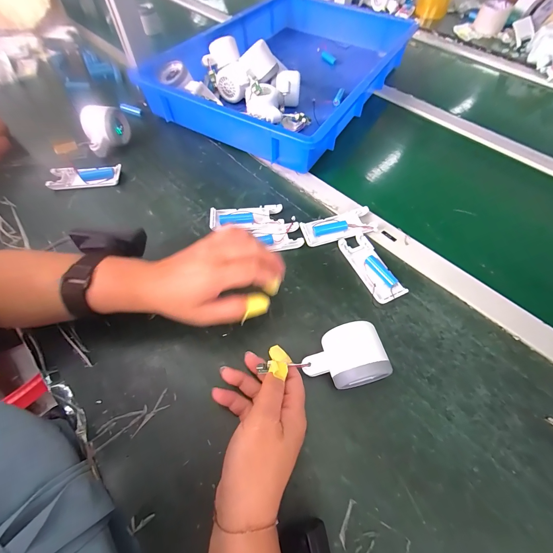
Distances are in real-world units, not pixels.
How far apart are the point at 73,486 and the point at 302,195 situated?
1.390 ft

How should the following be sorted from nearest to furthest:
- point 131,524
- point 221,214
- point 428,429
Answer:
1. point 131,524
2. point 428,429
3. point 221,214

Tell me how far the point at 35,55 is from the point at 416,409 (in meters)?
1.024

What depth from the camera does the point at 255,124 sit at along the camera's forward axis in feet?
1.305

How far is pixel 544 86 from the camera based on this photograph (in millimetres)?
624

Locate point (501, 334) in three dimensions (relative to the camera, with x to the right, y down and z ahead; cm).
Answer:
(27.2, 7.0, 32.6)

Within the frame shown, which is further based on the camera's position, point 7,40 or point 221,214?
point 7,40

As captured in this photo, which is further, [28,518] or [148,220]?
[148,220]

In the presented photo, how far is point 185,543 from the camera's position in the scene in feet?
0.766

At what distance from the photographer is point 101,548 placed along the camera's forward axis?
0.754 feet

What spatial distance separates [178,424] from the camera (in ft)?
0.909

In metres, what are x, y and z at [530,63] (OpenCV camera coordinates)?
(0.614, -0.516, 0.642)

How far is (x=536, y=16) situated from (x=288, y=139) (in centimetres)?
88.8

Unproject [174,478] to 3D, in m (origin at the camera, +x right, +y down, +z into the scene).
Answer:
(-0.093, 0.184, 0.256)

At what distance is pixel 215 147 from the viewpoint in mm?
478

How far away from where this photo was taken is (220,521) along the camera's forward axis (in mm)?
192

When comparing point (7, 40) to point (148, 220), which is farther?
point (7, 40)

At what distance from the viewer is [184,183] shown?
1.449 feet

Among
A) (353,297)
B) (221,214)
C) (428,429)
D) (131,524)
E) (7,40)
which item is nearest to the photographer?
(131,524)

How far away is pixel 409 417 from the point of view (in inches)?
11.14

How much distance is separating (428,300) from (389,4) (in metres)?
0.945

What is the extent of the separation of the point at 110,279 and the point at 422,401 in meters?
0.342

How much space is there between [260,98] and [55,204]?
14.81 inches
